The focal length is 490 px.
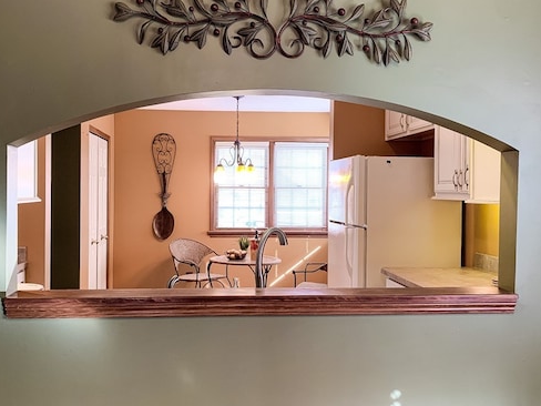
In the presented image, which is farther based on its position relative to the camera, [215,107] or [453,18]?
[215,107]

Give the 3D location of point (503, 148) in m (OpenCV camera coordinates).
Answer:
(0.83, -0.20, 1.80)

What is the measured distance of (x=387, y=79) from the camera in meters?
1.70

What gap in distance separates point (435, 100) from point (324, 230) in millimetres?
4520

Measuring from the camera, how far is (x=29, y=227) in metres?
3.28

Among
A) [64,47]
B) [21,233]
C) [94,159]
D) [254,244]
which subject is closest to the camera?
[64,47]

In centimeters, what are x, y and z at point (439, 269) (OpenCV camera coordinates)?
(111, 43, 330)

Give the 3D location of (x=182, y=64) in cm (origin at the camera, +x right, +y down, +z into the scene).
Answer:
(-30, -46, 161)

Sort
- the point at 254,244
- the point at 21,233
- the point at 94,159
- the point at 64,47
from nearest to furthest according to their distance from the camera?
the point at 64,47 → the point at 21,233 → the point at 94,159 → the point at 254,244

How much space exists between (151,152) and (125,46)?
4413mm

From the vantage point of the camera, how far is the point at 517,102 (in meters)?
1.76

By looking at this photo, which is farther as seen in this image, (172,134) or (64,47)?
(172,134)

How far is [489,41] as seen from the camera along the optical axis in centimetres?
175

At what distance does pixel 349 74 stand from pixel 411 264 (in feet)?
6.55

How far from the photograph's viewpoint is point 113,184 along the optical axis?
578cm

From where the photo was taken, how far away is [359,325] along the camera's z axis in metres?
1.72

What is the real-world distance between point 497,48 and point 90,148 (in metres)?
3.69

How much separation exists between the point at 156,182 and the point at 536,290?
476 centimetres

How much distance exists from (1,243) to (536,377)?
1908 mm

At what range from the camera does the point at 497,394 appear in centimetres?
180

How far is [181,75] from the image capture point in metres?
1.61

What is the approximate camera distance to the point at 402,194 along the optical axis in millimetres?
3351

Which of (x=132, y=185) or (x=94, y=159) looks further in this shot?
(x=132, y=185)
